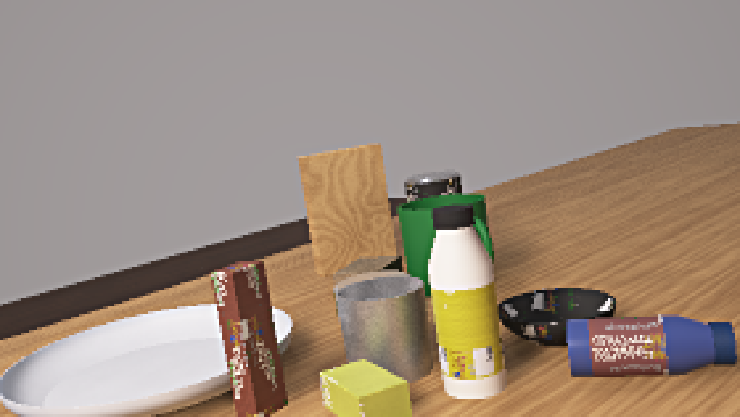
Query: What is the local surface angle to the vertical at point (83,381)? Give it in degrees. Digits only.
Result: 88
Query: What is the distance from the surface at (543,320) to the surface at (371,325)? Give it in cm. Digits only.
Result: 18
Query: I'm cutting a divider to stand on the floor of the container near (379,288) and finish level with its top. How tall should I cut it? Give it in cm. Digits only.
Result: 6
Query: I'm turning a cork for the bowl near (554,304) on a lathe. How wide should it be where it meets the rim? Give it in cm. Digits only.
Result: 9
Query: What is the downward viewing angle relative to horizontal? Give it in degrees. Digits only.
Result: 9
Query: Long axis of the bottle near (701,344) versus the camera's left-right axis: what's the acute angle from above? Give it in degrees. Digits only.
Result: 15
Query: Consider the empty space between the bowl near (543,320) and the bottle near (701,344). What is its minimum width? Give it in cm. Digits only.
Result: 1
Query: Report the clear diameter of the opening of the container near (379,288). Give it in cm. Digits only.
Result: 7
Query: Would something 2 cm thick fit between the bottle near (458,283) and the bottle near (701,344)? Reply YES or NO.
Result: YES.
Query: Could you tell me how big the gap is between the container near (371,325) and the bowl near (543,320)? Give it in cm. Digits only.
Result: 6
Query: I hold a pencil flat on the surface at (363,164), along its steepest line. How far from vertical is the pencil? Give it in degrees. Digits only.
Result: 0
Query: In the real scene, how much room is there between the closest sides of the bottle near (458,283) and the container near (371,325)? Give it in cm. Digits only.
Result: 2
